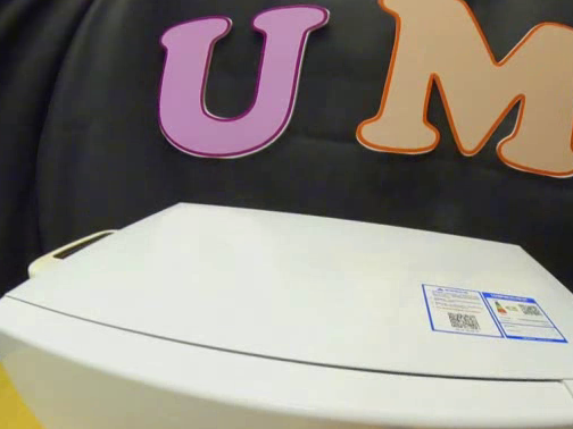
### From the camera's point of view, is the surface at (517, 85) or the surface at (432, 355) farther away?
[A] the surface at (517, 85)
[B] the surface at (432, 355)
A

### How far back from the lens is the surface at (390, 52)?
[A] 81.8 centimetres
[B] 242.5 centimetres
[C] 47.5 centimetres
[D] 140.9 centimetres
C

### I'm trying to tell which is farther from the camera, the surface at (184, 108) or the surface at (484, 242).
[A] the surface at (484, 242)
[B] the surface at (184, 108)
B

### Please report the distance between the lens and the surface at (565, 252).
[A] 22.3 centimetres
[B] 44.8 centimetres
B

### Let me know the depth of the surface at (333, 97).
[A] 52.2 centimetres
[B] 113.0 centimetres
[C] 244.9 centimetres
A

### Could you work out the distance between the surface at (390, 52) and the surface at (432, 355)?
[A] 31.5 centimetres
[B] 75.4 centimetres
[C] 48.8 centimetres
C

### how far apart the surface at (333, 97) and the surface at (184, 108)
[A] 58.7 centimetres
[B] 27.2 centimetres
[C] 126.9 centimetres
B

